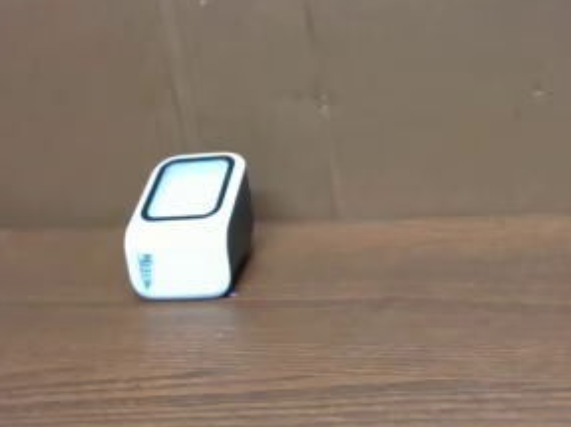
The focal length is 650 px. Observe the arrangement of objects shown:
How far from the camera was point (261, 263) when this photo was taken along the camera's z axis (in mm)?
586

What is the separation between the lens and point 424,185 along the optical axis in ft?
2.026

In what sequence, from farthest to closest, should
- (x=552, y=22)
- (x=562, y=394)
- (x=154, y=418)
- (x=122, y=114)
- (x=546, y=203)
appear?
(x=122, y=114)
(x=546, y=203)
(x=552, y=22)
(x=154, y=418)
(x=562, y=394)

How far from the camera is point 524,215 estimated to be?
597mm

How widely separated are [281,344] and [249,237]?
16.4 centimetres

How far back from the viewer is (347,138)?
622 millimetres

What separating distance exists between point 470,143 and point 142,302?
0.325m

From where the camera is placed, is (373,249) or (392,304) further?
(373,249)

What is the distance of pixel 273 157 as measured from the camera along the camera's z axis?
653 mm

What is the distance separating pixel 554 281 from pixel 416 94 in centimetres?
21.0

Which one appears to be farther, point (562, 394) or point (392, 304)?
point (392, 304)

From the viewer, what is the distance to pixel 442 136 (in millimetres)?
594

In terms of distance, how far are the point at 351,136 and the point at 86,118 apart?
0.285 metres

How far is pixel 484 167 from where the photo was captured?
0.594m

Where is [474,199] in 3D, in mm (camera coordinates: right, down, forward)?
(181, -13, 609)

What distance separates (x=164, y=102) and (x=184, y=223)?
0.601ft

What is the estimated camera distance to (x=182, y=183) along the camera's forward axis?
57.4 cm

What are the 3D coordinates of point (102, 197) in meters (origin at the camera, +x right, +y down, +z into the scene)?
(-0.203, -0.017, 0.737)

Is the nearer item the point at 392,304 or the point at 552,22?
the point at 392,304

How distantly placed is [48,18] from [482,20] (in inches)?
16.58

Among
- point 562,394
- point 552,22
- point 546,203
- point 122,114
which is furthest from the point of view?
point 122,114

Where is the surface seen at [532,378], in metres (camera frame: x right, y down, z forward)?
(0.151, 0.101, 0.379)

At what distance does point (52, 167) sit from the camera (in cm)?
74.2
